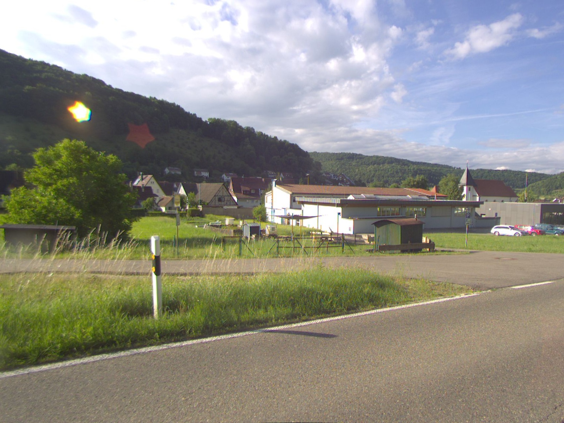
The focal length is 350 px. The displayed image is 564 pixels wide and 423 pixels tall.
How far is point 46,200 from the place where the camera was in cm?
2740

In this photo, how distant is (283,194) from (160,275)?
191ft

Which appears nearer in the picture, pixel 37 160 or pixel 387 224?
pixel 387 224

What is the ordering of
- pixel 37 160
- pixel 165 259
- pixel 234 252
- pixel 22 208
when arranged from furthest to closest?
pixel 37 160 → pixel 22 208 → pixel 234 252 → pixel 165 259

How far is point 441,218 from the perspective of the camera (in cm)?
6108

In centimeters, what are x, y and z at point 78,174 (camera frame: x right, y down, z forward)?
(-1788, -312, 3170)

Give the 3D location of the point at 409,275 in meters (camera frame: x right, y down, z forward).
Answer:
(3.39, 1.63, 9.02)

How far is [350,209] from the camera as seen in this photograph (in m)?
52.5

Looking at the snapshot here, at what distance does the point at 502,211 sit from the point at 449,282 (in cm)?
8248

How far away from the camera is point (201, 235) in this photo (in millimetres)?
31566

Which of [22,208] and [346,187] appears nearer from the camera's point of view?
[22,208]

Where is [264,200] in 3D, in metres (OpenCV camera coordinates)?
(-3.85, -2.31, 78.97)

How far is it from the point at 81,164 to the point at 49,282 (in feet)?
81.5

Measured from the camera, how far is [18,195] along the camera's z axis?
30.5 metres

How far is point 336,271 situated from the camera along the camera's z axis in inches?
258

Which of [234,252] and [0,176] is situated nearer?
[234,252]

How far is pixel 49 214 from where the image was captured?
1085 inches

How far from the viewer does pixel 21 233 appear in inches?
793

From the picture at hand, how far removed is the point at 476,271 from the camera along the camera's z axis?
9215mm

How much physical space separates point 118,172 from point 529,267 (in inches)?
1242

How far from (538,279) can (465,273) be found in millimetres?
1589

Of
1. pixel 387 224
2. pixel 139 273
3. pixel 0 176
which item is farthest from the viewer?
pixel 0 176

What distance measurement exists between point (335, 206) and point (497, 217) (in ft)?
130
